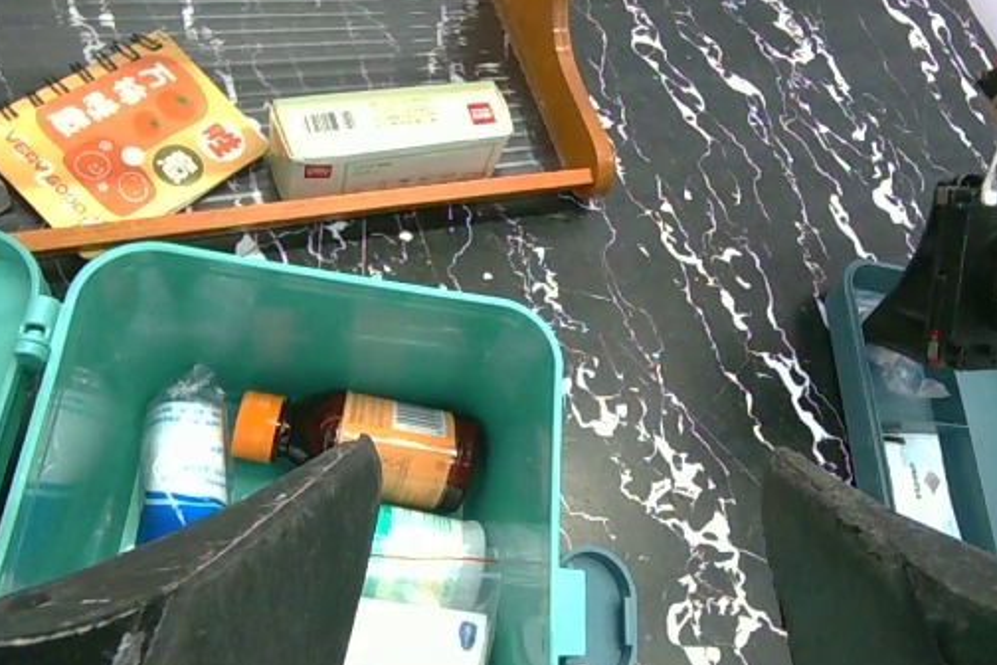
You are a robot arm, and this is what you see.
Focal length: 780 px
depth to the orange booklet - 14.4 inches
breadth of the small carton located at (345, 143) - 1.8 inches
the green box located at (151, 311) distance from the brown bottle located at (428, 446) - 4.5 inches
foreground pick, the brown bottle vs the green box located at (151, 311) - the green box
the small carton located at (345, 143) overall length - 4.6 inches
